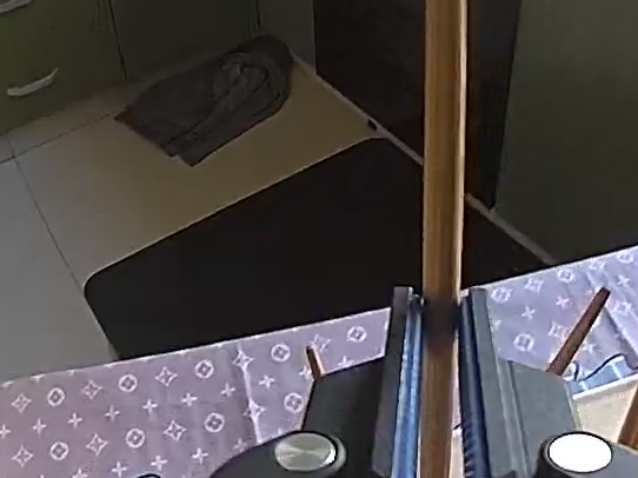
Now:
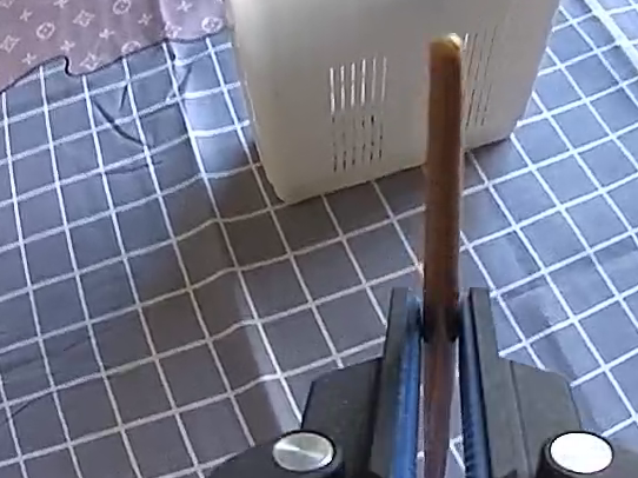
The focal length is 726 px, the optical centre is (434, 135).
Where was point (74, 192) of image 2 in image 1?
out of view
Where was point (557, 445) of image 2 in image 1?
on the gripper
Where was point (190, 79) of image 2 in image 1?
out of view
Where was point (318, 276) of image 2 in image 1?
out of view
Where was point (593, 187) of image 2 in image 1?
out of view
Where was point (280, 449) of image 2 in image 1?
on the gripper
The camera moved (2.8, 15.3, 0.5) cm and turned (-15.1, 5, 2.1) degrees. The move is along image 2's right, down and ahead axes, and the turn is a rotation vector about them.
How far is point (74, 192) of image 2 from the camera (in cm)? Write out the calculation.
In image 1: out of view, so can't triangulate
Depth ~ 34.4 cm
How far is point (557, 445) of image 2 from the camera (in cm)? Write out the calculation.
In image 1: it moves with the camera, so can't triangulate
Depth ~ 8.0 cm
